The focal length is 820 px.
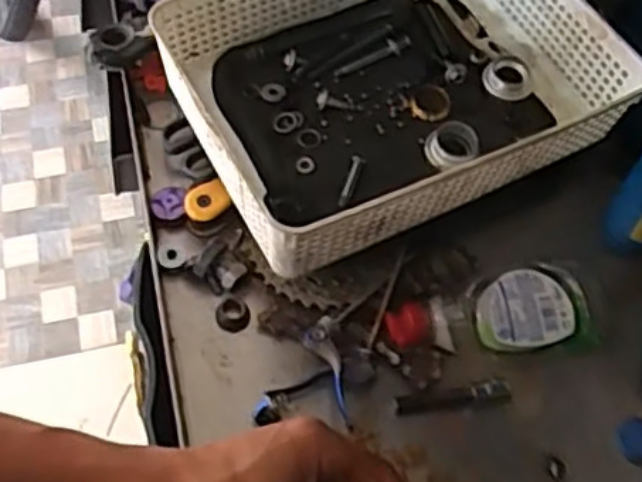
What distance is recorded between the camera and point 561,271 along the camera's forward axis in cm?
63.2

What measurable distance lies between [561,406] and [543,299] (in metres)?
0.080

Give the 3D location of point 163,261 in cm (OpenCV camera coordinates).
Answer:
(-12.6, 1.5, 65.2)

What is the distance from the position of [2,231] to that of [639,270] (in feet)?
4.178

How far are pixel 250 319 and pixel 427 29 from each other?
301mm

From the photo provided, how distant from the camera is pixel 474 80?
0.700m

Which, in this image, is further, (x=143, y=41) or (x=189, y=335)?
(x=143, y=41)

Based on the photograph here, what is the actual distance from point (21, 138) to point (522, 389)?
1373mm

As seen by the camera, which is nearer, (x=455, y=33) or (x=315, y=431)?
(x=315, y=431)

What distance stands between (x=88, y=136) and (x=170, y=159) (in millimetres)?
1091

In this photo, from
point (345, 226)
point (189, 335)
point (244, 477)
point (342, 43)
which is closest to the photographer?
point (244, 477)

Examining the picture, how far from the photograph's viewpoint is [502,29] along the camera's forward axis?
733 millimetres

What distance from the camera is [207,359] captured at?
24.58 inches

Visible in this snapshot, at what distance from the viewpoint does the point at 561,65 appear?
0.701 meters

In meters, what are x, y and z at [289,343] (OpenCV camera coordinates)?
(-0.025, 0.076, 0.643)

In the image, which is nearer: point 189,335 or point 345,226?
point 345,226

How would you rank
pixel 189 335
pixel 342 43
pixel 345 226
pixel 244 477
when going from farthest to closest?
pixel 342 43 > pixel 189 335 > pixel 345 226 > pixel 244 477

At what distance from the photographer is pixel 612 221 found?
0.651m

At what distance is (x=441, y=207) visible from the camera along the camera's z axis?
2.052ft

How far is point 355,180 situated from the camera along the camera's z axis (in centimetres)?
65.9

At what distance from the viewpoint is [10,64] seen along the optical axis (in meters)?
1.778

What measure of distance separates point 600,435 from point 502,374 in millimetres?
77

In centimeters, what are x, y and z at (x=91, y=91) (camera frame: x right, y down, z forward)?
(-51.4, -33.4, 177.0)
